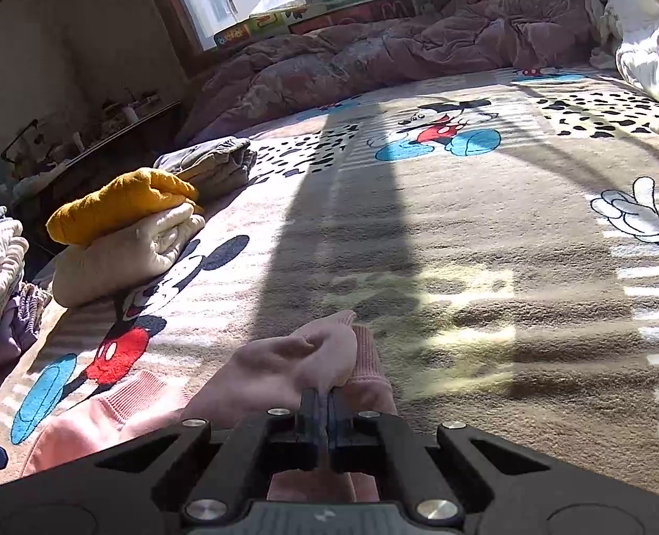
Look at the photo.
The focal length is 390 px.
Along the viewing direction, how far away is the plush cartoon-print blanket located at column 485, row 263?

27.9 centimeters.

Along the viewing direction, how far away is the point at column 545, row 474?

5.8 centimeters.

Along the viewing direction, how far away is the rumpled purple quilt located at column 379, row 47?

114.9 centimeters.

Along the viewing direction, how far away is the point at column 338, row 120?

88.4 centimeters.

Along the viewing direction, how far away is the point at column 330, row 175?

55.2 centimeters.

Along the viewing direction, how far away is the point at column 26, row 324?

45.9 centimeters.

